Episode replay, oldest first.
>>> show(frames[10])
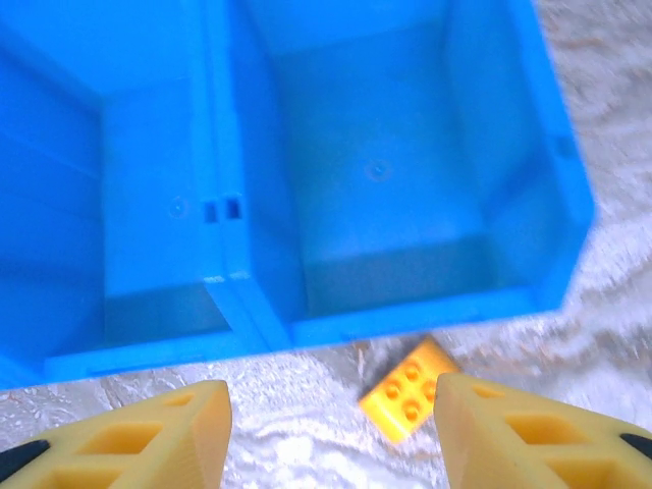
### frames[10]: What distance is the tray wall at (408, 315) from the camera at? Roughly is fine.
Depth: 21 cm.

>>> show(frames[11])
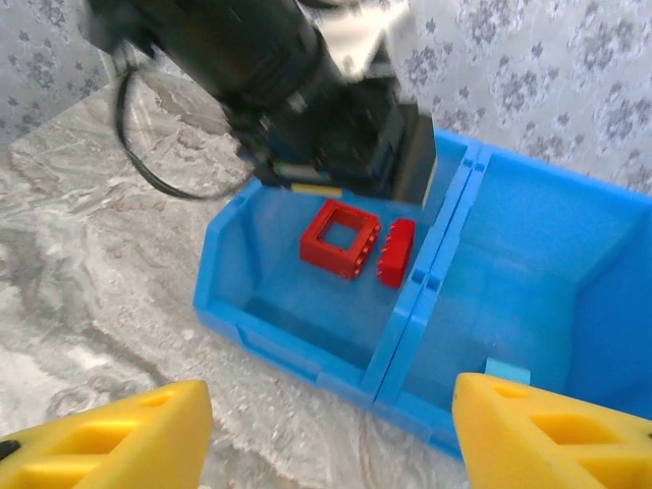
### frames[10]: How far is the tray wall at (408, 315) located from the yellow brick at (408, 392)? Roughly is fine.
About 6 cm, straight-line.

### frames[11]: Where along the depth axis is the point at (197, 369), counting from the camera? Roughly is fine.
Looks like 33 cm.

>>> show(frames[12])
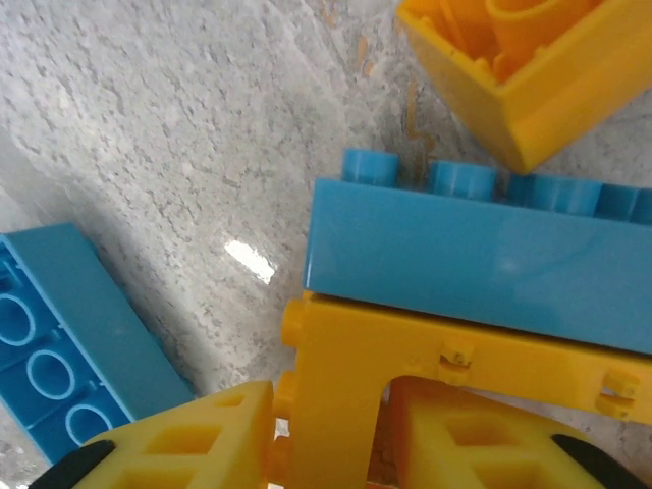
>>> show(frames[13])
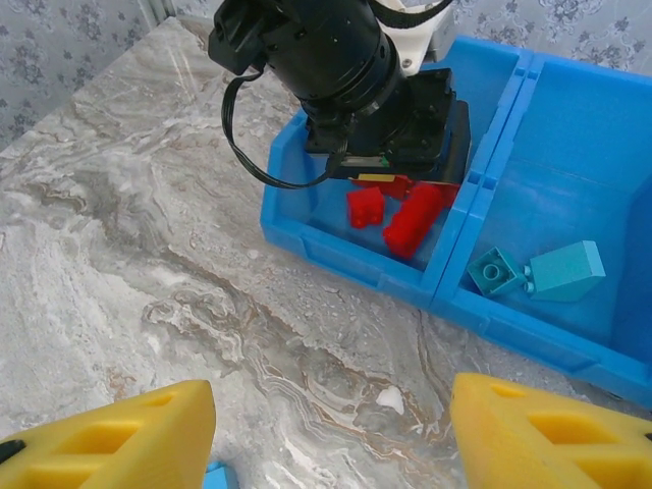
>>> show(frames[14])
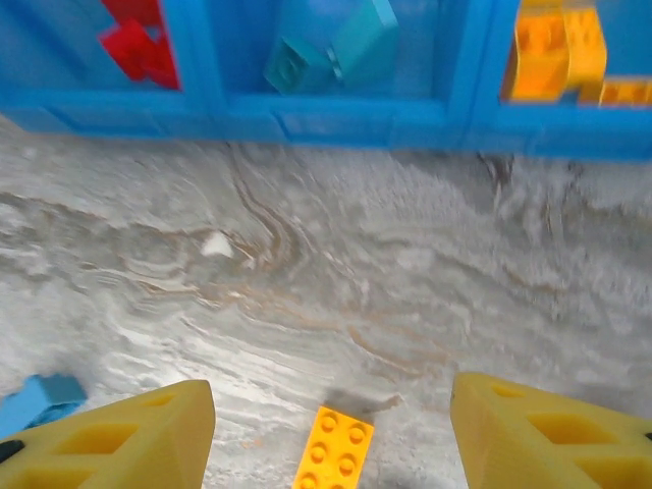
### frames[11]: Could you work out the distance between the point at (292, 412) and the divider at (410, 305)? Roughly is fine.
14 cm or so.

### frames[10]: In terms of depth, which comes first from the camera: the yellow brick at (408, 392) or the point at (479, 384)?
The point at (479, 384), I think.

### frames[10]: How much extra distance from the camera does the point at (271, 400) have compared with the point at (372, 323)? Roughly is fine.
Roughly 5 cm.

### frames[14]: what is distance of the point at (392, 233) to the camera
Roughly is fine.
The camera is 26 cm from the point at (392, 233).

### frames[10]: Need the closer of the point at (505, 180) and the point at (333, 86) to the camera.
The point at (505, 180), I think.

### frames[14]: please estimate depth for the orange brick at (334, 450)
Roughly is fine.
21 cm from the camera.

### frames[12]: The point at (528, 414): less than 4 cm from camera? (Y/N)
N.

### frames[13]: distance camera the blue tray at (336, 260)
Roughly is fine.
I'd say 32 cm.

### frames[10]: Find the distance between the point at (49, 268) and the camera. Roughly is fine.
Close to 24 cm.

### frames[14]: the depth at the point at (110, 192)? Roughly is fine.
The depth is 29 cm.

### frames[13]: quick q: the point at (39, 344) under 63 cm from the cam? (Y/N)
Y.

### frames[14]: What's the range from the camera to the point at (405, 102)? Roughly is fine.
Roughly 23 cm from the viewpoint.

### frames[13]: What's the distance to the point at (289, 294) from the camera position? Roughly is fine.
The camera is 35 cm from the point at (289, 294).

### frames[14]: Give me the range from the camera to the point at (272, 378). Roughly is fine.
Maybe 24 cm.

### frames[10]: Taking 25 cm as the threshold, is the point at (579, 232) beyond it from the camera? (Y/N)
N.

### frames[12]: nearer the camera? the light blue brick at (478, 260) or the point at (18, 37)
The light blue brick at (478, 260) is closest.

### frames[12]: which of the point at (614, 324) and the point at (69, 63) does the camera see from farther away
the point at (69, 63)

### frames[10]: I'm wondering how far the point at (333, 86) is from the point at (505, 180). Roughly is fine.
About 15 cm.

